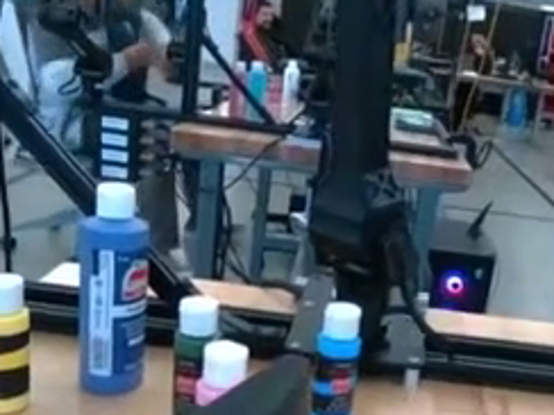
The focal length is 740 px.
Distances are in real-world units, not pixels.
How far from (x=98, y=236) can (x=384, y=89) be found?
253mm

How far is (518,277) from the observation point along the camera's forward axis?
11.866ft

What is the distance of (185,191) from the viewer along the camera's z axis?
2247mm

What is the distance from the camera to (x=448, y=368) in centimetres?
66.5

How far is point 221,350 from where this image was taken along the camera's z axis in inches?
18.38

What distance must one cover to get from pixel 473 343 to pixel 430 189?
1252mm

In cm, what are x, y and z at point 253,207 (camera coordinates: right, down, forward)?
(-9.3, 0.3, 342.0)

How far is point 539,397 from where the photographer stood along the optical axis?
0.64 metres

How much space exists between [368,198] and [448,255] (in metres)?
1.82

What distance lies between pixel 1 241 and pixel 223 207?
124.2cm

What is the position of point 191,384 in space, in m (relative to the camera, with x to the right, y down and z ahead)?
(-0.059, 0.128, 0.542)

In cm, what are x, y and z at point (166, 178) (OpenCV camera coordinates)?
(-29.8, -8.0, 218.6)

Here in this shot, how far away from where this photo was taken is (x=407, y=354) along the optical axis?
0.66 metres

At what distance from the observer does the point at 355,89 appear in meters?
0.61

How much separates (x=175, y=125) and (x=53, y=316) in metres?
1.32

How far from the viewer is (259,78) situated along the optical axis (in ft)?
7.71

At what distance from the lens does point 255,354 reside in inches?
27.19

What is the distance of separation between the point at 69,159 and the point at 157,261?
0.11 metres
